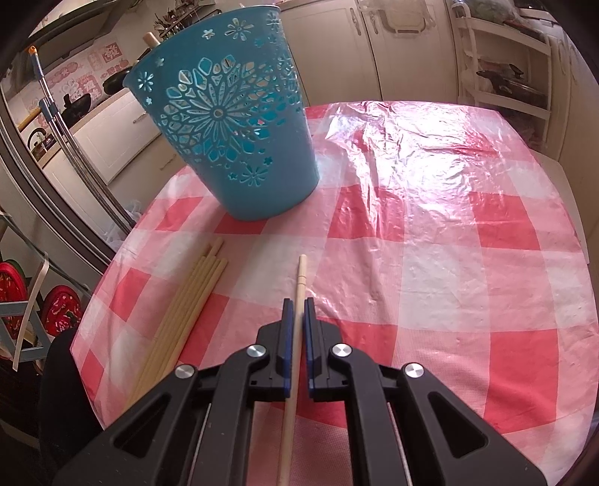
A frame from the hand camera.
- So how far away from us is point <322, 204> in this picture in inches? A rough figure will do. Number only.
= 7
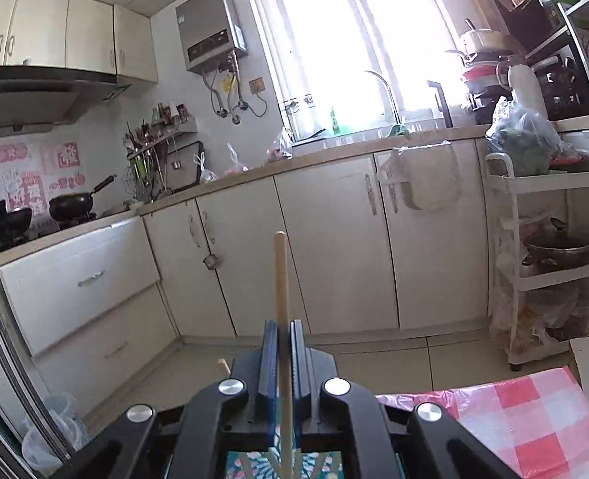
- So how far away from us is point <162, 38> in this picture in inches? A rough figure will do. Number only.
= 62
